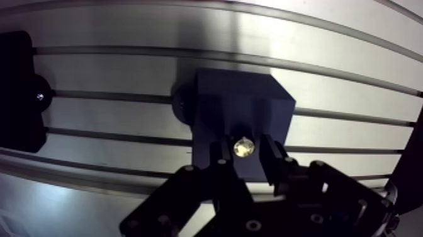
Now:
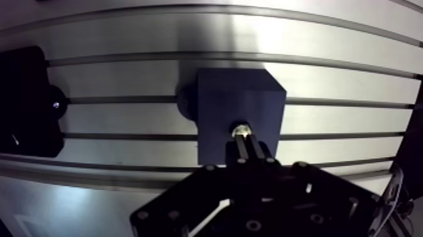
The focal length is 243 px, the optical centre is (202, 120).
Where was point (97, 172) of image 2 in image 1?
[81, 172]
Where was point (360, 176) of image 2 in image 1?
hidden
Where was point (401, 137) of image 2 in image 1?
[400, 155]
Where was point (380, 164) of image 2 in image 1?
[376, 182]
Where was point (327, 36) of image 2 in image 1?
[336, 45]
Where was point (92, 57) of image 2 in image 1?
[83, 47]
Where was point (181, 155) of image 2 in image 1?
[173, 160]
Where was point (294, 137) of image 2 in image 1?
[293, 148]
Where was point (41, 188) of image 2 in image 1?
[20, 183]
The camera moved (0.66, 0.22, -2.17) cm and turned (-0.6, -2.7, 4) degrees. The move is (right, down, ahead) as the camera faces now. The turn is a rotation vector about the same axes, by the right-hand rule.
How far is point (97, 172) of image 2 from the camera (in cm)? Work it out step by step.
Match in image 1: (81, 172)
Lens distortion: too large to triangulate
Depth ≈ 32.0 cm
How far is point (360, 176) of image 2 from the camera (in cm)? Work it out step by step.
Match in image 1: hidden, so can't triangulate
Depth ≈ 32.9 cm
